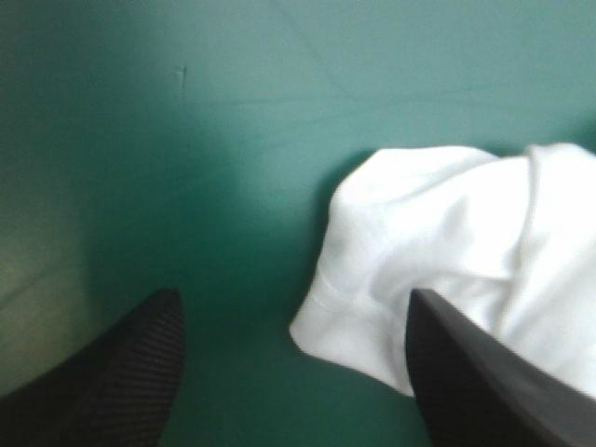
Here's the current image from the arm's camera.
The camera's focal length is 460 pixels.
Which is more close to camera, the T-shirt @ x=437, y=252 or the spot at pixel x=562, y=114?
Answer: It looks like the T-shirt @ x=437, y=252 is nearer.
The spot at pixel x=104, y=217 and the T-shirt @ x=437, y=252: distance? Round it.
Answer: Approximately 10 cm.
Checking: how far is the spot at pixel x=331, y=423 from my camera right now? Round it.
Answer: 17 cm or so.
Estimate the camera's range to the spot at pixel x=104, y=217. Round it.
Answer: It's 14 cm away.
